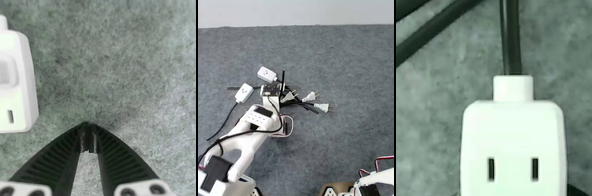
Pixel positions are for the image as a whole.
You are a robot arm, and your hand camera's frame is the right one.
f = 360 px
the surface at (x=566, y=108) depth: 126 millimeters
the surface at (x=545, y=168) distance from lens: 101 millimeters
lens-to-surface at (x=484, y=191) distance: 102 millimeters
